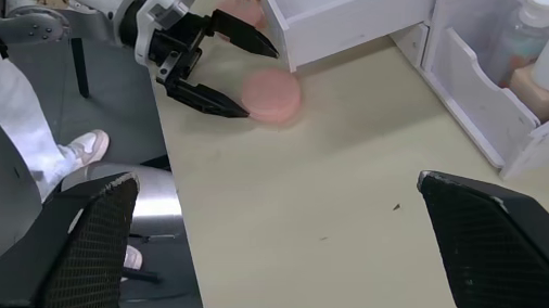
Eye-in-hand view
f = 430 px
Query: Sorting items by how far they are from the camera, closest first, does the beige bottle at (548, 85) come after the round pink makeup sponge?
Result: no
Query: With a barrier placed midway between the beige bottle at (548, 85) and the round pink makeup sponge, which side of it in the image, left or right, would the arm reach to grab the beige bottle at (548, 85)?
Result: right
Query: Would it be a mistake to describe the round pink makeup sponge as being to the right of the beige bottle at (548, 85) in this photo?
Result: yes
Query: Which wording, farther from or closer to, turns 'the round pink makeup sponge is ___ the lens than the beige bottle at (548, 85)' into a correct statement?
Result: farther from
